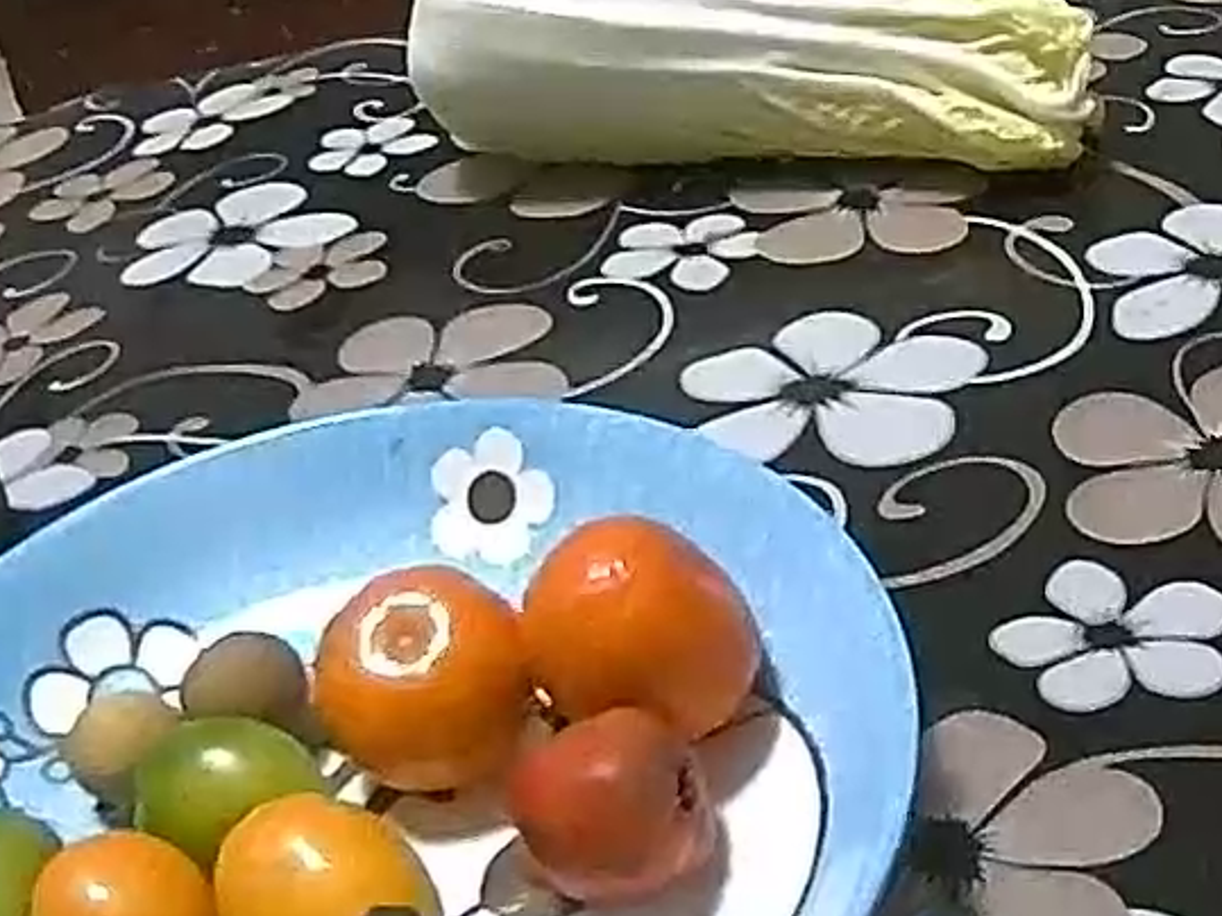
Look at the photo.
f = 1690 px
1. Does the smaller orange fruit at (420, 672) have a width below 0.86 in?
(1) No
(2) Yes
(1) No
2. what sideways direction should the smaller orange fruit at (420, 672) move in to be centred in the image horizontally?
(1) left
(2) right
(2) right
